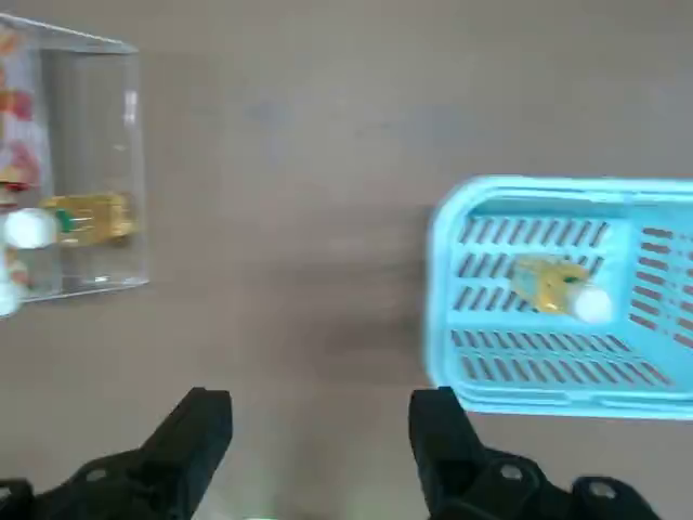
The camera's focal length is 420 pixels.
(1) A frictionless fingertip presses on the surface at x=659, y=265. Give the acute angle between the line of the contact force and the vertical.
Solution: 85 degrees
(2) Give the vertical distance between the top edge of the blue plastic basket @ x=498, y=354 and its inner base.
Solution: 18.1 cm
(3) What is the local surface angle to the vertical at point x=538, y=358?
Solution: 5 degrees
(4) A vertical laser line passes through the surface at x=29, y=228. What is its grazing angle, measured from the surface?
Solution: 85 degrees
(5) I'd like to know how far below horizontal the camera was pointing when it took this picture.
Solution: 79 degrees
